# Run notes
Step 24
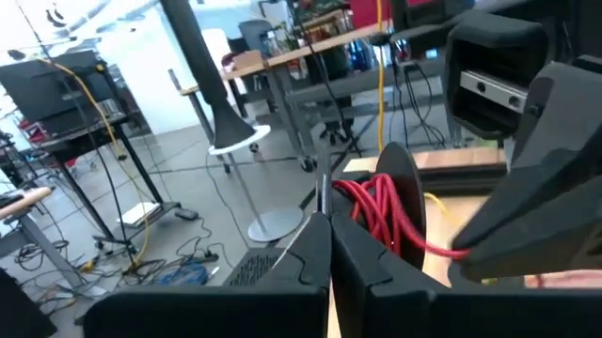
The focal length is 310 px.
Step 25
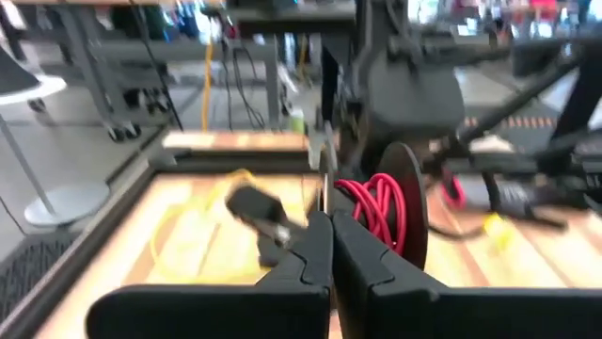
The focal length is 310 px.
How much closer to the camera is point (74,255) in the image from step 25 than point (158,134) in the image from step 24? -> 5.00 meters.
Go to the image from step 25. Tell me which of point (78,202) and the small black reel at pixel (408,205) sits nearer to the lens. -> The small black reel at pixel (408,205).
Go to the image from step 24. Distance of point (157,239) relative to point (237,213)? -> Roughly 0.67 meters.
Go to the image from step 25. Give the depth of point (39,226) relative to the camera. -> Roughly 1.49 meters.
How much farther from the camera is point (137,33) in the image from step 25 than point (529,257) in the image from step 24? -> 2.24 meters.
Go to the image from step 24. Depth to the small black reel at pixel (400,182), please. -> Roughly 0.14 meters.
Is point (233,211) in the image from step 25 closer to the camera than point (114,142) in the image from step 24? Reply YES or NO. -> YES.
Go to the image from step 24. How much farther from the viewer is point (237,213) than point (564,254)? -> Roughly 2.27 meters.
